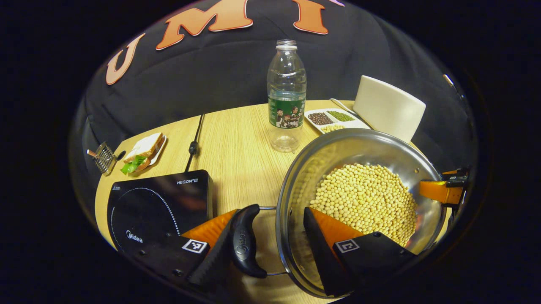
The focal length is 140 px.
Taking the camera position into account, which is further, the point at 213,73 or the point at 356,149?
the point at 213,73

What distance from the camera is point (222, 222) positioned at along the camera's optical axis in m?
0.110

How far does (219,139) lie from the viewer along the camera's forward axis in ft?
1.016

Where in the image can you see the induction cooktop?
[158, 207]

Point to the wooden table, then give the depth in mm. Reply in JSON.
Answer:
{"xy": [236, 139], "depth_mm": 302}

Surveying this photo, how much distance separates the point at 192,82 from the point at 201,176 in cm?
42.4

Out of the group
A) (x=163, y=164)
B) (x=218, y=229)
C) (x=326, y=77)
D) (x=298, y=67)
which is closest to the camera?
(x=218, y=229)

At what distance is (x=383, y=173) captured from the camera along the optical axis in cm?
17.5

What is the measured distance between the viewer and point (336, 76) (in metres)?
0.389

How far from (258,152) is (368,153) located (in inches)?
8.12

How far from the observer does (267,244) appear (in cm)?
13.8

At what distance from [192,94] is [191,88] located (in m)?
0.028

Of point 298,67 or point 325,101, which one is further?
point 325,101

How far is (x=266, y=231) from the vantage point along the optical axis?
0.154 meters

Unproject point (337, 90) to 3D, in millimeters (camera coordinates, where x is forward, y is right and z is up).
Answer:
(433, 266, 283)

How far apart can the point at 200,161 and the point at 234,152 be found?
7.7cm

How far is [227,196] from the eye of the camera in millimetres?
195

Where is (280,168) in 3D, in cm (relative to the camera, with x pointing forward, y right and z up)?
(23.3, 1.8, -2.8)

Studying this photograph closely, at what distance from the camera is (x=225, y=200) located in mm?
189
